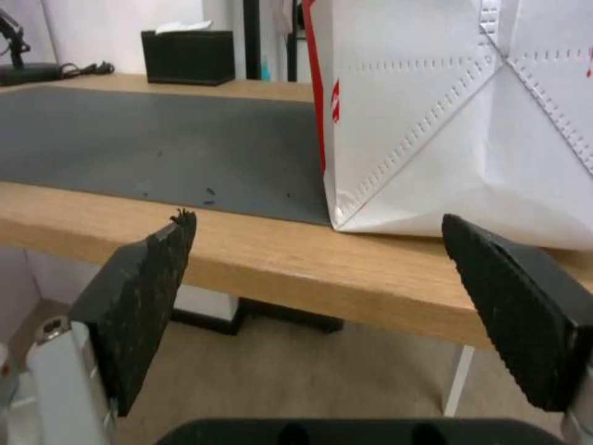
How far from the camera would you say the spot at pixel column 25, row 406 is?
65 millimeters

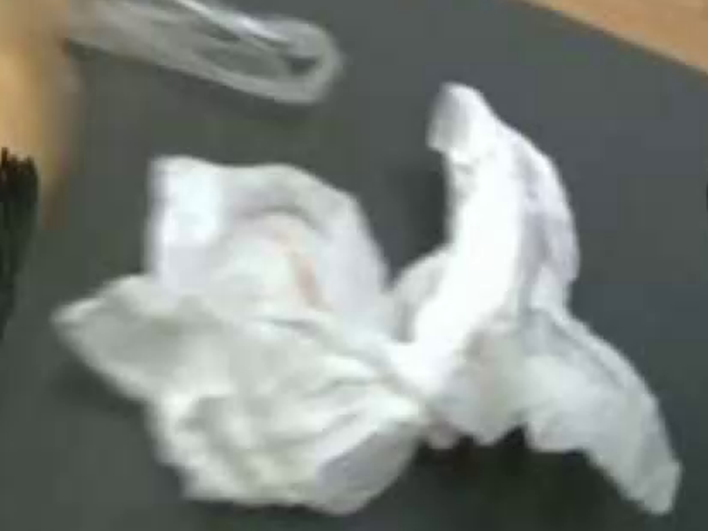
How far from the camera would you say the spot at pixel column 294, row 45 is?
251 millimeters

